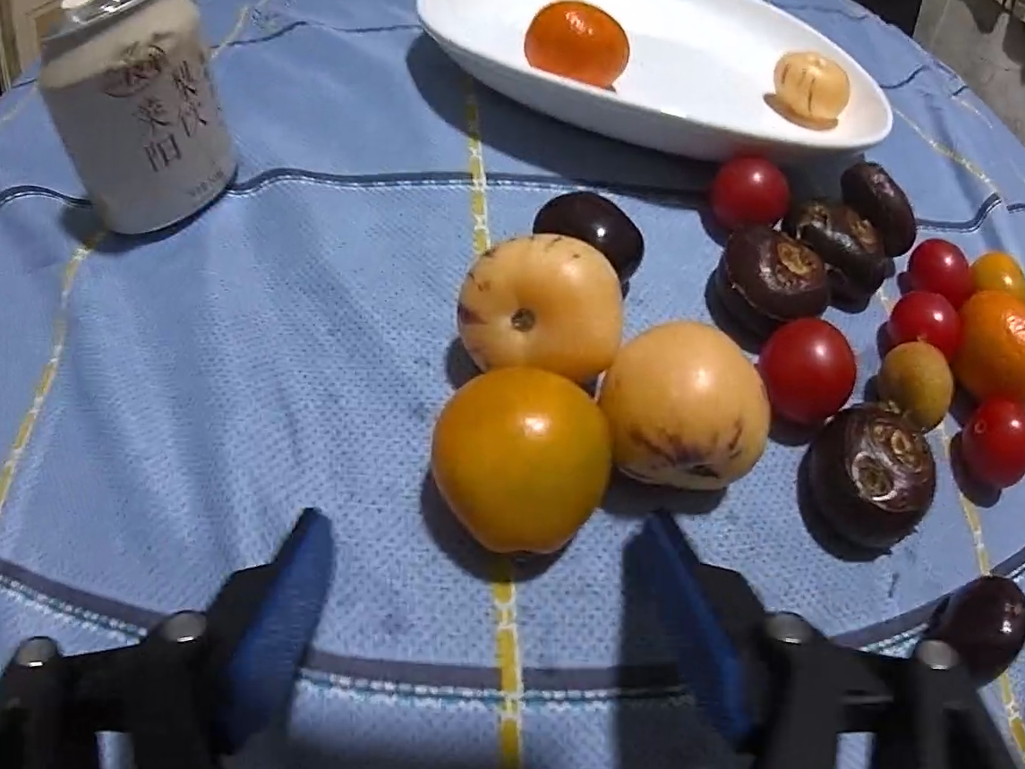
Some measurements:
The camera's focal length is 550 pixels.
(1) Pretend the robot grabs the large white plate seen at x=694, y=87 and brings it to the blue checked cloth seen at x=72, y=426. Does the gripper carry it left or right in the frame?
Solution: Left.
(2) Is the blue checked cloth seen at x=72, y=426 on the right-hand or left-hand side of the mandarin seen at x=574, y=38 in this picture?
Solution: Left.
(3) The blue checked cloth seen at x=72, y=426 stays where it is. Does the yellow tomato seen at x=519, y=439 need to be moved left or right to reach it?
Solution: Left.
